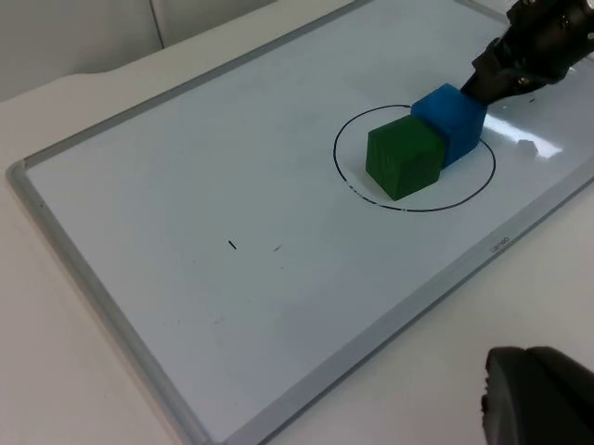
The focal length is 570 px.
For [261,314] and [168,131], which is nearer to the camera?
[261,314]

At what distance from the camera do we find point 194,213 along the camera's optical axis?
53.0 centimetres

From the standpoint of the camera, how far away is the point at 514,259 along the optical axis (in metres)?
0.482

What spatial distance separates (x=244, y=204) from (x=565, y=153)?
0.315 meters

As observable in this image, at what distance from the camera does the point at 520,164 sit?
1.808 feet

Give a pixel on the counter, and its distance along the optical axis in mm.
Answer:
[57, 121], 638 mm

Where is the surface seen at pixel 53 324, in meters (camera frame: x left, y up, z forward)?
(0.198, -0.073, 0.460)

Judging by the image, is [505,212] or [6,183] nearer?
[505,212]

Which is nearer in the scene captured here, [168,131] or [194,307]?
[194,307]

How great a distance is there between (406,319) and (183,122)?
331 mm

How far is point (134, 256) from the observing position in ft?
1.642

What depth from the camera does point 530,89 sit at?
496 mm

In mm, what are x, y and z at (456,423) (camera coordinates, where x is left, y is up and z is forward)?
(-106, -130, 392)

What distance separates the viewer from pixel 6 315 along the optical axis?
468 millimetres

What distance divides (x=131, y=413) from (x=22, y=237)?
0.216 m

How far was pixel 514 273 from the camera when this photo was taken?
1.549ft

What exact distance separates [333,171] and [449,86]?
0.136 m

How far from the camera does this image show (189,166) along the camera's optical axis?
1.883 feet
